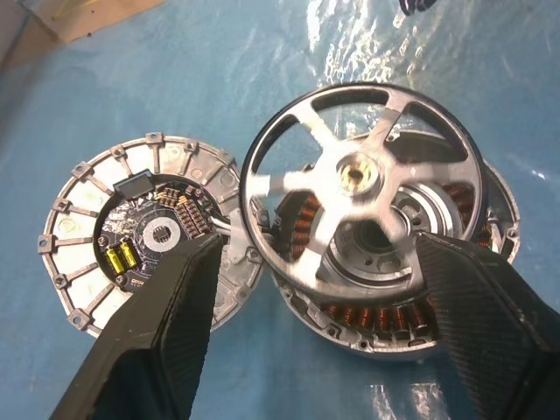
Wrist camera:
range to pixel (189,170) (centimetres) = 15.6
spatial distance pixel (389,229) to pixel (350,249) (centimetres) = 2.2
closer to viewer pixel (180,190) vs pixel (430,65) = pixel (180,190)
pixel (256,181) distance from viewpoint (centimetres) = 13.4
